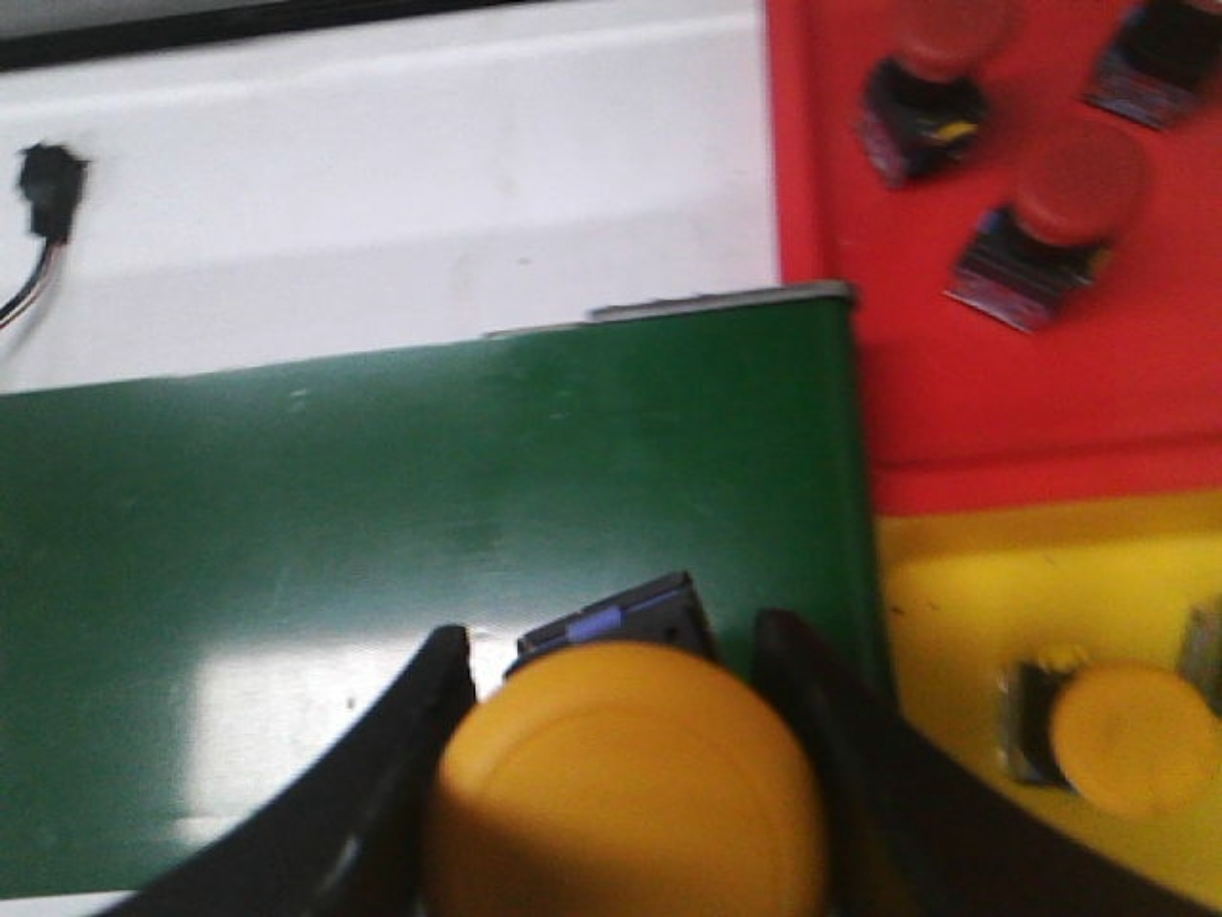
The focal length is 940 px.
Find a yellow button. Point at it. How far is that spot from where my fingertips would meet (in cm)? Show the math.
Where the fingertips would meet: at (629, 694), depth ~ 11.7 cm
Yellow button: at (629, 784), depth ~ 7.9 cm
Ahead = object depth - fingertip depth = 7.9 - 11.7 = -3.8 cm
Right of the fingertips ~ -0.1 cm
Down from the fingertips ~ -0.3 cm
Distance = sqrt(ahead**2 + right**2 + down**2) = sqrt((-3.8)**2 + (-0.1)**2 + (-0.3)**2) = 3.8 cm
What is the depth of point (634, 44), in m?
0.388
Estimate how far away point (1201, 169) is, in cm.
33.9
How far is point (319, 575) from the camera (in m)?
0.273
